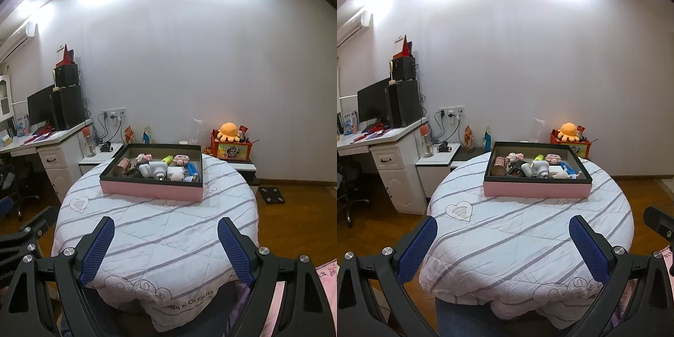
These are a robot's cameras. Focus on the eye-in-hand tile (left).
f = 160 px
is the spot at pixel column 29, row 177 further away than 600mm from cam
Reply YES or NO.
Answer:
YES.
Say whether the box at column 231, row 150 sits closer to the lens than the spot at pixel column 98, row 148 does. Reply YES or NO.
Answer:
YES.
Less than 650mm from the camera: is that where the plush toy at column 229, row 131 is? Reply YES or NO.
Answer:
NO.
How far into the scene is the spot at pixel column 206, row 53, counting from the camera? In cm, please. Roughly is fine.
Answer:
Approximately 106cm.
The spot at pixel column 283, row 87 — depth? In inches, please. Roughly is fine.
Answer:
43in from the camera.
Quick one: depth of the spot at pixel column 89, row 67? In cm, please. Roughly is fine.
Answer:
116cm, roughly.
